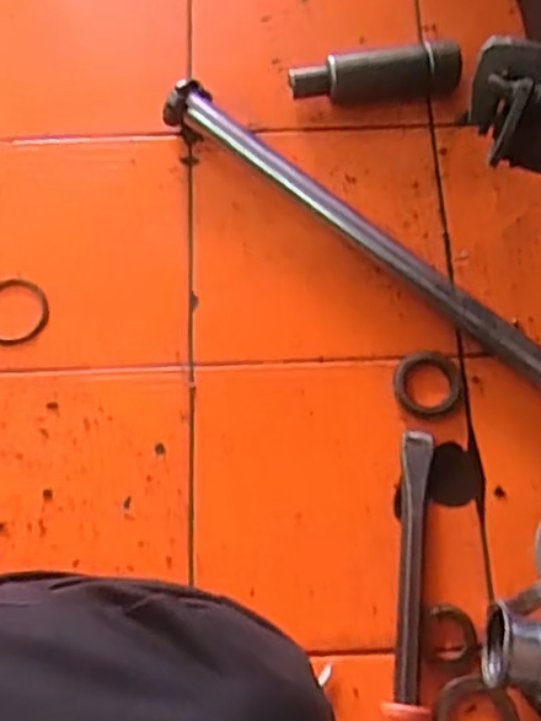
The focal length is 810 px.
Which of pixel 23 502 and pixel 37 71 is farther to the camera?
pixel 37 71

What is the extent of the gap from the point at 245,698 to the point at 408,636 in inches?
11.98

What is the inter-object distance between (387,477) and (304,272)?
16.9cm

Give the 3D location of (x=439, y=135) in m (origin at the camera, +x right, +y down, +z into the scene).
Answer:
(0.140, -0.186, 0.664)

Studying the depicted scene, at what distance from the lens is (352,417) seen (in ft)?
1.94

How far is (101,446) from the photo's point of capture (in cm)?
59.1

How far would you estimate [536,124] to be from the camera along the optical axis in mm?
515

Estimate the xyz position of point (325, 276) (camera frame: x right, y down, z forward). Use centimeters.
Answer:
(4.2, -6.5, 62.5)

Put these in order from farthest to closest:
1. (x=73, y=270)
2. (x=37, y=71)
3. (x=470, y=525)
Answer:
(x=37, y=71) → (x=73, y=270) → (x=470, y=525)

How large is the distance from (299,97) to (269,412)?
26.6cm

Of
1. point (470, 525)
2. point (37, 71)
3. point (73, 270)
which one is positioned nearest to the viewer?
point (470, 525)

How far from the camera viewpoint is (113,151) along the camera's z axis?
0.67m

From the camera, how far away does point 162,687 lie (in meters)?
0.27

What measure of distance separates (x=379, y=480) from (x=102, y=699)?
1.116 feet

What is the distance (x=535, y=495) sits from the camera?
0.58m

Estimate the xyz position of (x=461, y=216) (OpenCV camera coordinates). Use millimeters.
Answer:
(152, -114, 641)

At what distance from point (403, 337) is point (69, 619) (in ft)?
1.24

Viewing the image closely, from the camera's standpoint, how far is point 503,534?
569mm

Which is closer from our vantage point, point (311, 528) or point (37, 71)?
point (311, 528)

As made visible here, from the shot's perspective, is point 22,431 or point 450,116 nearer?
point 22,431

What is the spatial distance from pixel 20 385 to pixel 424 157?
1.202 feet

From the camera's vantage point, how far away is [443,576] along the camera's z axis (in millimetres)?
557

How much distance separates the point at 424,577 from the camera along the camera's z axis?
557mm
